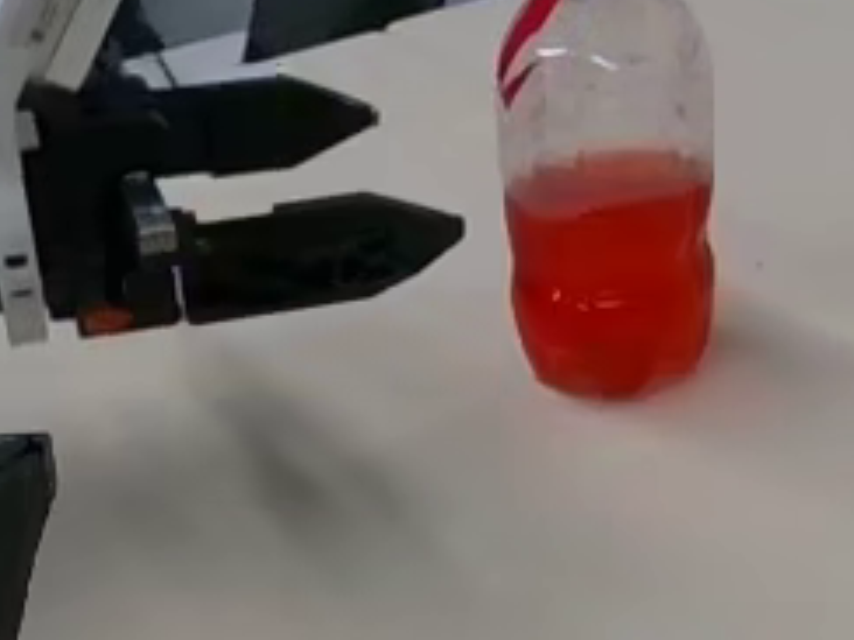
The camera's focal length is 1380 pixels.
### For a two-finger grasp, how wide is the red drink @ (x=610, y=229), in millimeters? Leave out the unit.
63

